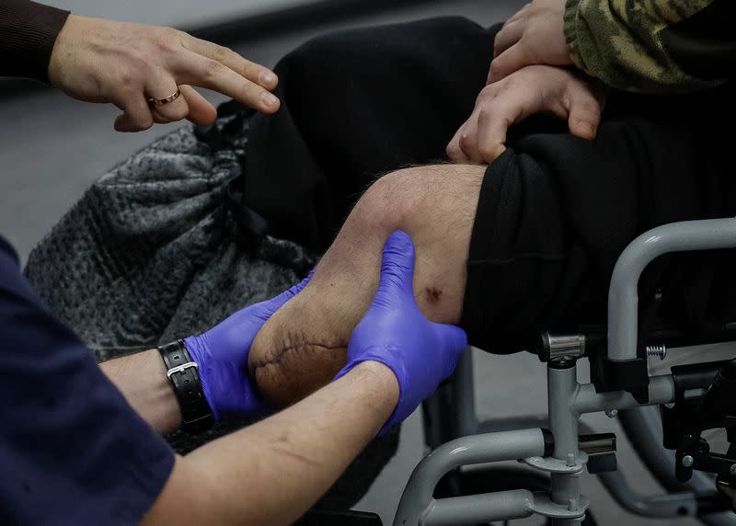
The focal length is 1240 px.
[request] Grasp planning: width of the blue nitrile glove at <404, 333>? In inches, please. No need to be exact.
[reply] about 3 inches
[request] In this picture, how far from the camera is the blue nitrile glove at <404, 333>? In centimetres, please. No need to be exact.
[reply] about 95 centimetres
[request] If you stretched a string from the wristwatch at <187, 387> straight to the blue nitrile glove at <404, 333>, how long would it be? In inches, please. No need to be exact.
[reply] about 9 inches
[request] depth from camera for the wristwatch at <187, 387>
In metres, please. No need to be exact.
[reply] about 1.06 metres
